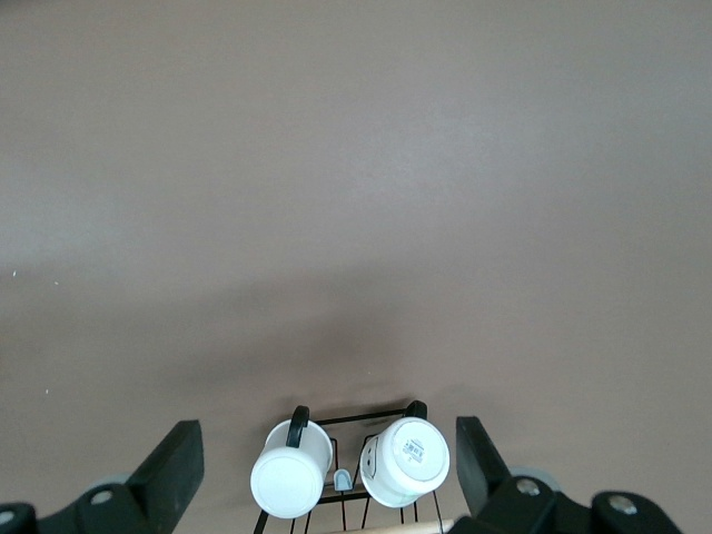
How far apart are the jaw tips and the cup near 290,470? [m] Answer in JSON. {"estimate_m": 0.389}
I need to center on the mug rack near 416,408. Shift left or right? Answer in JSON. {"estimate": "right"}
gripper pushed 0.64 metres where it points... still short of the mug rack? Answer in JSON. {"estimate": false}
